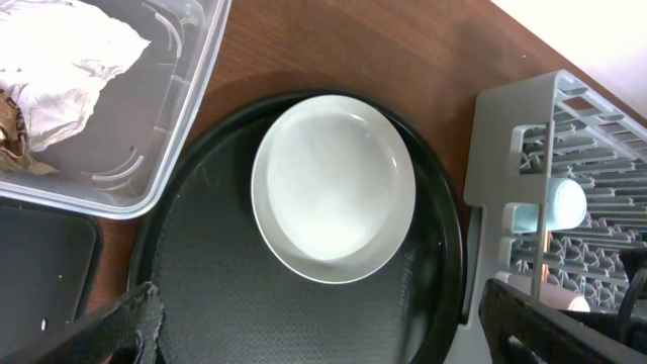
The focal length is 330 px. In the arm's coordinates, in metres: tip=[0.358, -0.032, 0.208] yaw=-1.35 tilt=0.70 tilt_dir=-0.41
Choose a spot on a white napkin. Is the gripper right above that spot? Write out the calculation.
White napkin: at (71, 47)
Going straight down, the gripper lands at: (213, 240)
Error right in the picture ~ -0.106 m
Error up in the picture ~ 0.136 m
Picture right, in the arm's axes = (cos(yaw), sin(yaw)) = (cos(-1.35), sin(-1.35)) = (0.219, -0.976)
Picture up, in the arm's axes = (-sin(yaw), cos(yaw)) = (0.976, 0.219)
Move = error right * picture right + error up * picture up = -0.106 * (0.219, -0.976) + 0.136 * (0.976, 0.219) = (0.110, 0.133) m
Goal = tip + move = (0.358, -0.032) + (0.110, 0.133) = (0.468, 0.101) m
Length of the move = sqrt(0.110**2 + 0.133**2) = 0.173 m
Lined up (within 0.02 m)? 0.173 >= 0.02, so no
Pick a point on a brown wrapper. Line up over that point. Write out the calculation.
Brown wrapper: at (16, 160)
Going straight down, the gripper lands at: (213, 240)
Error right in the picture ~ -0.125 m
Error up in the picture ~ 0.055 m
Picture right, in the arm's axes = (cos(yaw), sin(yaw)) = (cos(-1.35), sin(-1.35)) = (0.219, -0.976)
Picture up, in the arm's axes = (-sin(yaw), cos(yaw)) = (0.976, 0.219)
Move = error right * picture right + error up * picture up = -0.125 * (0.219, -0.976) + 0.055 * (0.976, 0.219) = (0.026, 0.134) m
Goal = tip + move = (0.358, -0.032) + (0.026, 0.134) = (0.384, 0.102) m
Length of the move = sqrt(0.026**2 + 0.134**2) = 0.136 m
Lined up to begin with (within 0.02 m)? 0.136 >= 0.02, so no
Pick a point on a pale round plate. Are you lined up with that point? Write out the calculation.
Pale round plate: at (334, 180)
Going straight down, the gripper lands at: (213, 240)
Error right in the picture ~ 0.120 m
Error up in the picture ~ 0.059 m
Picture right, in the arm's axes = (cos(yaw), sin(yaw)) = (cos(-1.35), sin(-1.35)) = (0.219, -0.976)
Picture up, in the arm's axes = (-sin(yaw), cos(yaw)) = (0.976, 0.219)
Move = error right * picture right + error up * picture up = 0.120 * (0.219, -0.976) + 0.059 * (0.976, 0.219) = (0.084, -0.104) m
Goal = tip + move = (0.358, -0.032) + (0.084, -0.104) = (0.442, -0.136) m
Length of the move = sqrt(0.084**2 + (-0.104)**2) = 0.134 m
Lined up (within 0.02 m)? 0.134 >= 0.02, so no
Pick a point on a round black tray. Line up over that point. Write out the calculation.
Round black tray: at (250, 313)
Going straight down, the gripper lands at: (213, 240)
Error right in the picture ~ 0.035 m
Error up in the picture ~ -0.068 m
Picture right, in the arm's axes = (cos(yaw), sin(yaw)) = (cos(-1.35), sin(-1.35)) = (0.219, -0.976)
Picture up, in the arm's axes = (-sin(yaw), cos(yaw)) = (0.976, 0.219)
Move = error right * picture right + error up * picture up = 0.035 * (0.219, -0.976) + (-0.068) * (0.976, 0.219) = (-0.059, -0.049) m
Goal = tip + move = (0.358, -0.032) + (-0.059, -0.049) = (0.299, -0.081) m
Length of the move = sqrt((-0.059)**2 + (-0.049)**2) = 0.077 m
Lined up to begin with (within 0.02 m)? 0.077 >= 0.02, so no
